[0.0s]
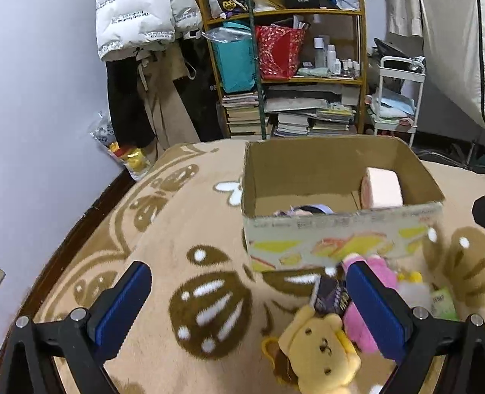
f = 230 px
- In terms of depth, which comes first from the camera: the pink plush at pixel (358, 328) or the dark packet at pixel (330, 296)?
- The pink plush
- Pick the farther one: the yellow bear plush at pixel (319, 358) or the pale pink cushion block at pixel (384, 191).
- The pale pink cushion block
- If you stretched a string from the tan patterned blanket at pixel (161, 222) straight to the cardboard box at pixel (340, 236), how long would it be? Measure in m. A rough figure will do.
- Roughly 0.29 m
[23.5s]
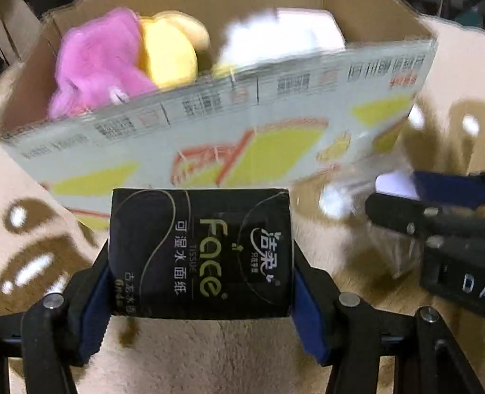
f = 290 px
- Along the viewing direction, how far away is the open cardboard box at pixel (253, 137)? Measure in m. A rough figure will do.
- Roughly 0.16 m
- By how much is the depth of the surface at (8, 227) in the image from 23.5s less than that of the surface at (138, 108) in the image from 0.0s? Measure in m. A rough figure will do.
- 0.74 m
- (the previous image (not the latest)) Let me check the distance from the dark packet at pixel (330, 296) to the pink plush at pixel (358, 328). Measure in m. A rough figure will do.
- Roughly 0.06 m
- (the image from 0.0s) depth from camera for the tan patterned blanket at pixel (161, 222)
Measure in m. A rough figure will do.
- Roughly 0.39 m
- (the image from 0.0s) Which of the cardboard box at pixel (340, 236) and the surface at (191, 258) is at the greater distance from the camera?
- The surface at (191, 258)
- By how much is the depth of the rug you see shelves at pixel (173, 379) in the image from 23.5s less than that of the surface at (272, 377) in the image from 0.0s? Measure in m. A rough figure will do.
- 0.04 m
